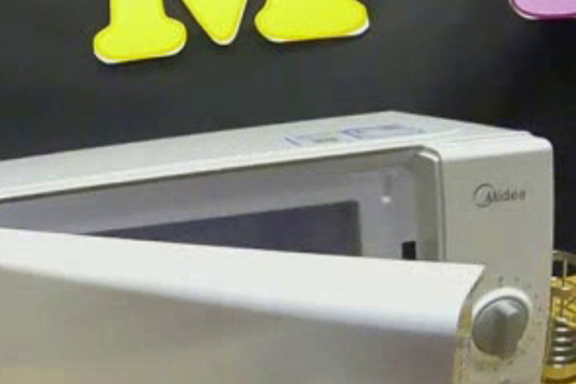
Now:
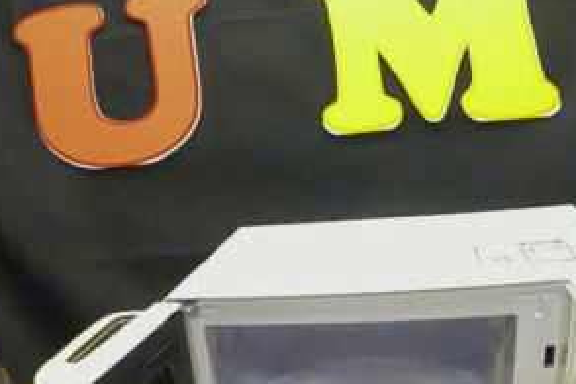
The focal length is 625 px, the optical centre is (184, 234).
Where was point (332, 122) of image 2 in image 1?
[104, 48]
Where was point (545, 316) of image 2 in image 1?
[395, 200]
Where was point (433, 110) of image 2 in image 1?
[223, 32]
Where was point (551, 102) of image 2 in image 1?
[357, 20]
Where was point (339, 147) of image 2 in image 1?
[112, 78]
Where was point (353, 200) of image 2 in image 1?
[129, 130]
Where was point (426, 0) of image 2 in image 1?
out of view
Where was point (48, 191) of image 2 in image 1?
out of view
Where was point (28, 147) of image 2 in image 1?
out of view
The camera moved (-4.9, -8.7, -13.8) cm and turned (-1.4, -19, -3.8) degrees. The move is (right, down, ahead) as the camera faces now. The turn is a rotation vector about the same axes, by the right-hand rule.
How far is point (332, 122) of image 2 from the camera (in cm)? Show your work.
Match in image 1: (104, 48)
Lens distortion: too large to triangulate
Depth by eye ≈ 84.1 cm
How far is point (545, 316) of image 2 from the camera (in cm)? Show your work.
Match in image 1: (395, 200)
Lens distortion: too large to triangulate
Depth by eye ≈ 41.6 cm
